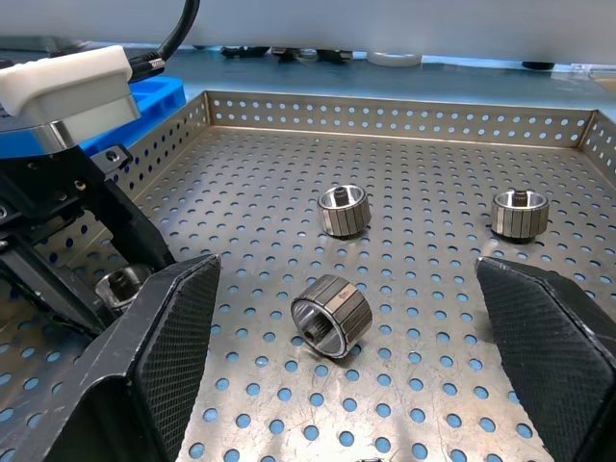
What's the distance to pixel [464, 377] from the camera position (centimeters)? 17.5
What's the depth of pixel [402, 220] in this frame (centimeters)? 27.3
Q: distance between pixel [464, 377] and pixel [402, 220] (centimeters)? 12.4
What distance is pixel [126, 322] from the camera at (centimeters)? 6.7
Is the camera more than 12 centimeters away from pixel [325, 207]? Yes
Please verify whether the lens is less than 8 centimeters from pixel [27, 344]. No
